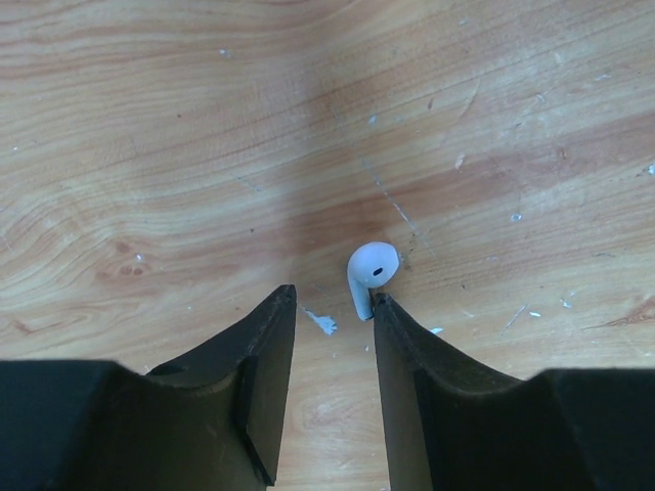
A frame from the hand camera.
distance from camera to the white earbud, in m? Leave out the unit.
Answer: 0.139
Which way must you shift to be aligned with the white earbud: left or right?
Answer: right
